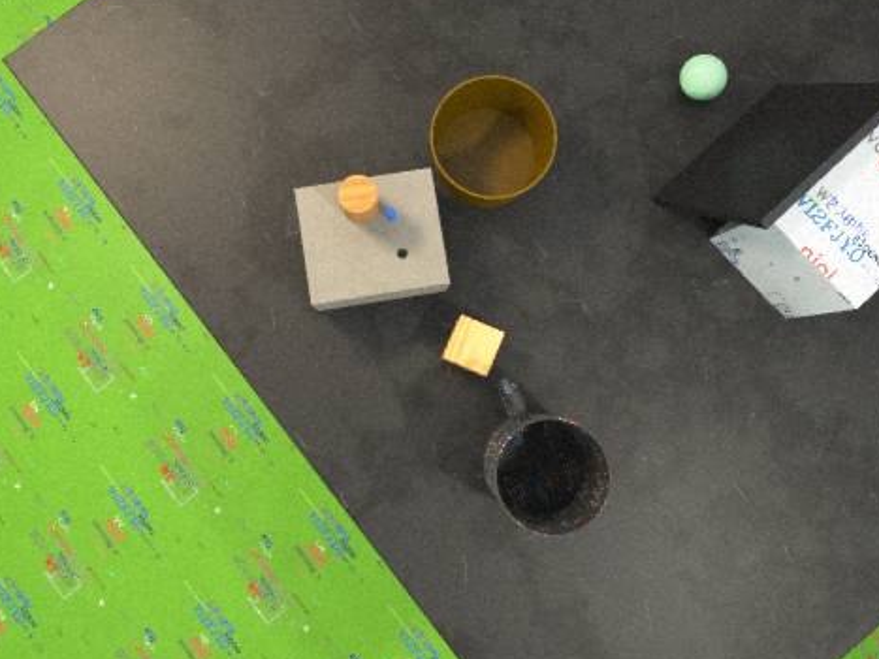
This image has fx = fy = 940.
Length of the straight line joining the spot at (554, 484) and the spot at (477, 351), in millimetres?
145 mm
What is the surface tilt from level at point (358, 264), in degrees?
0°
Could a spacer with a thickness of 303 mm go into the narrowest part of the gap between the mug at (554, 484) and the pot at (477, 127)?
no
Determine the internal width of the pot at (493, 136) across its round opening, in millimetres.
108 mm
